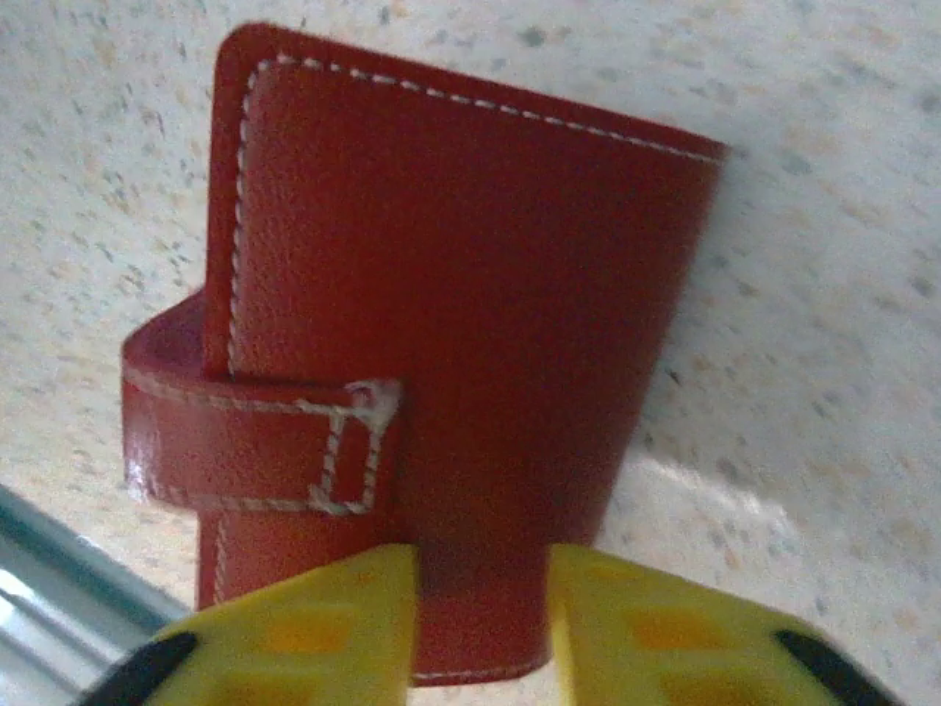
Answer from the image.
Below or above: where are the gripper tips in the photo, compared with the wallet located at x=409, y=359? below
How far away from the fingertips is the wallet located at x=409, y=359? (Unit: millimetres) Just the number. 39
